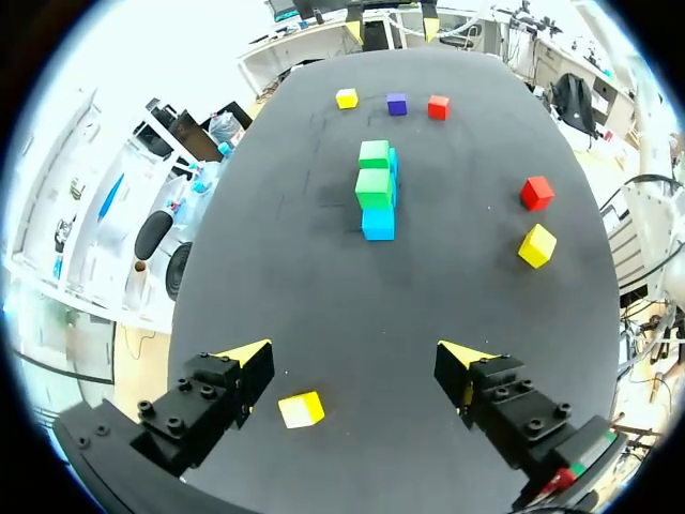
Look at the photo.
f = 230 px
Camera-wise, pixel x=204, y=255 or the yellow cube near x=300, y=409, which is closer? Use a full sentence.

Of pixel x=204, y=255 and the yellow cube near x=300, y=409, the lower depth value goes to the yellow cube near x=300, y=409.

I wonder if pixel x=209, y=342 is further away from the camera than pixel x=535, y=356. Answer yes or no.

yes

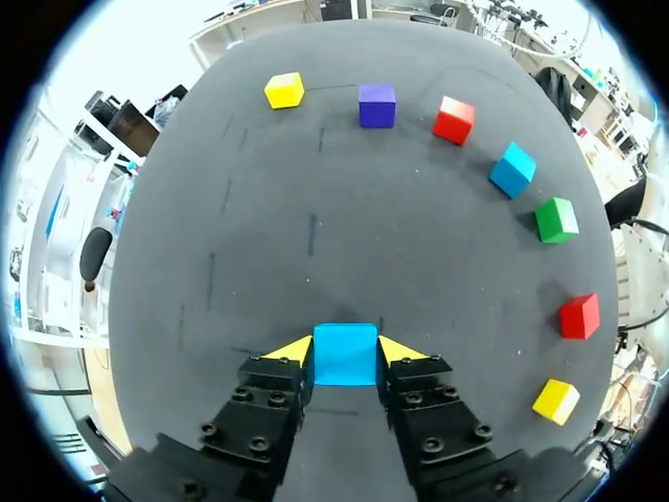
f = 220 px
Camera-wise, pixel x=494, y=324 or the purple cube near x=377, y=104, which is closer? Use a full sentence.

Of pixel x=494, y=324 and the purple cube near x=377, y=104, the lower depth value goes to pixel x=494, y=324.

I wonder if pixel x=498, y=318 is further away from the camera than pixel x=208, y=224. Answer yes or no.

no

